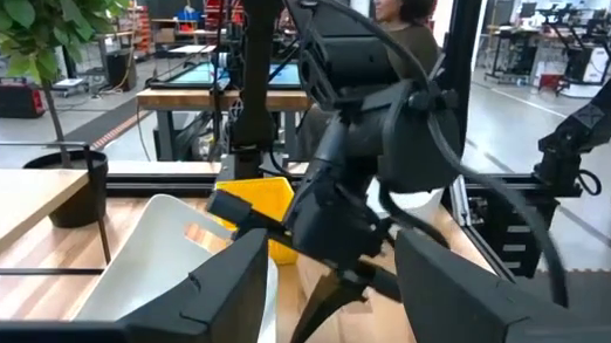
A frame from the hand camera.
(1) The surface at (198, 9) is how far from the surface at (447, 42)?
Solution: 175.3 in
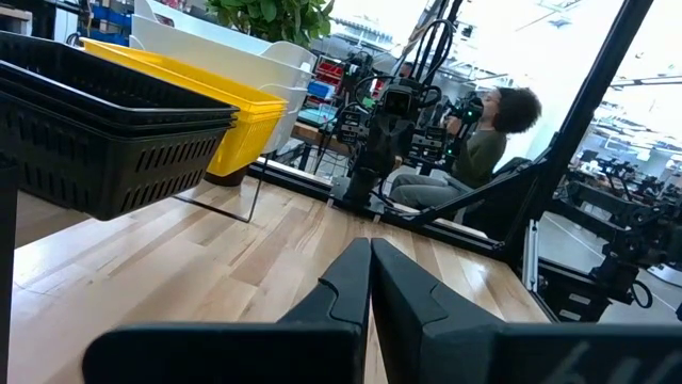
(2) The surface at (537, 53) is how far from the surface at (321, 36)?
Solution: 170.5 in
